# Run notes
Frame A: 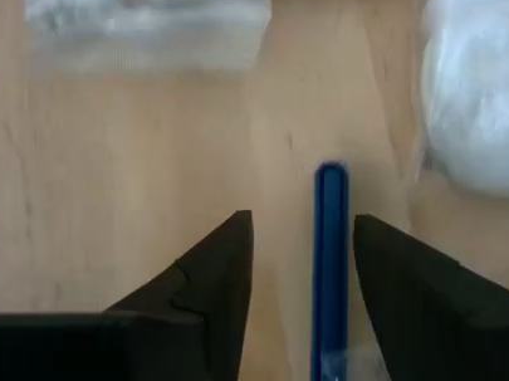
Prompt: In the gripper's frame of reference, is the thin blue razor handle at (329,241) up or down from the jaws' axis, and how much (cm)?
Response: 1 cm down

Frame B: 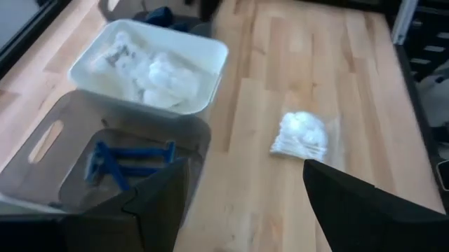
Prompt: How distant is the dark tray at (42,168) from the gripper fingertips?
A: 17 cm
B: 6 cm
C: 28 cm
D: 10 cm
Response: C

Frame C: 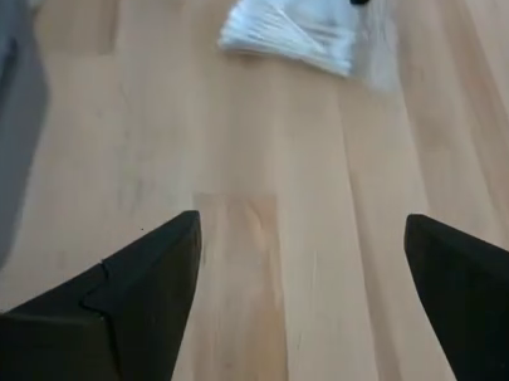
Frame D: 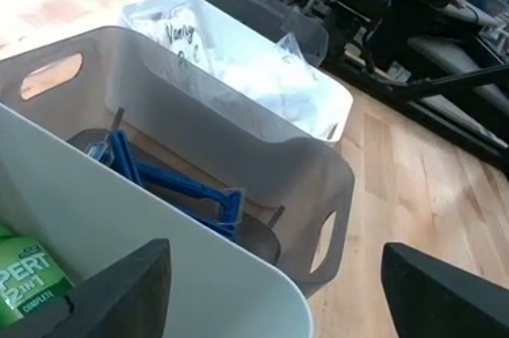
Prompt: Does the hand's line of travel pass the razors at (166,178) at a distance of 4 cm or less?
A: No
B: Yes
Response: A

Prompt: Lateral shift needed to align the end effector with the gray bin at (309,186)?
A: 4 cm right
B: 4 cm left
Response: A

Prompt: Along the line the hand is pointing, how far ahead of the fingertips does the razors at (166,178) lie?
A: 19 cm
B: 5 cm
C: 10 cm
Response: A

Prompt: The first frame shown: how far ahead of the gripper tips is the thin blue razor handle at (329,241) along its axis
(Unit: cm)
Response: 1 cm

